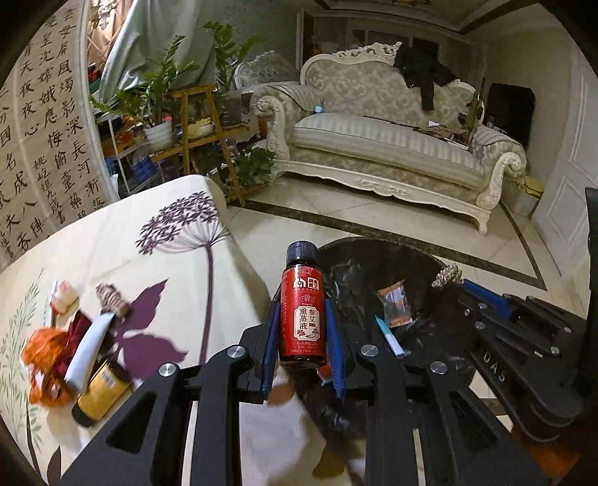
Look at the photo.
The wooden plant stand near <202, 123> and the small red bottle near <302, 312> are 120 centimetres apart.
The orange packet near <394, 305> and the cream sofa near <385, 145> are 114 centimetres apart.
The surface at <246, 291> and the table near <131, 243> are 17 centimetres apart.
